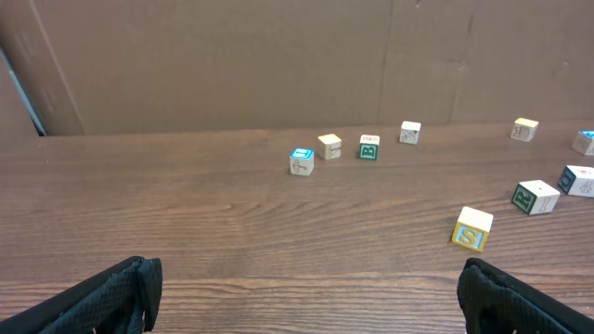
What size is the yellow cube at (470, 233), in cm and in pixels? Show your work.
True size ≈ 4.2 cm
Opposite edges: (466, 247), (478, 210)
Size in the image = √((478 - 466)² + (247 - 210)²) = 39 px
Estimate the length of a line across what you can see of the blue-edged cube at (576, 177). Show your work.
True size ≈ 3.8 cm
Opposite edges: (575, 195), (577, 166)
Size in the image = √((577 - 575)² + (195 - 166)²) = 29 px
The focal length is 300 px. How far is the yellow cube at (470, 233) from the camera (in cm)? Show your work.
Depth = focal length × true size / size in the image = 300 × 4.2 / 39 = 32.3 cm
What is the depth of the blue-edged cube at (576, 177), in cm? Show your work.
Depth = focal length × true size / size in the image = 300 × 3.8 / 29 = 39.3 cm
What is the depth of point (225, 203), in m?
0.407
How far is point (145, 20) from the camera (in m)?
0.562
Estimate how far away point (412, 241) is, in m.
0.335
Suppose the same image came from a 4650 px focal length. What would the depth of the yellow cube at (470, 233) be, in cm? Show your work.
Depth = focal length × true size / size in the image = 4650 × 4.2 / 39 = 500.8 cm
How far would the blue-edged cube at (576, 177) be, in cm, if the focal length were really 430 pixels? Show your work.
Depth = focal length × true size / size in the image = 430 × 3.8 / 29 = 56.3 cm
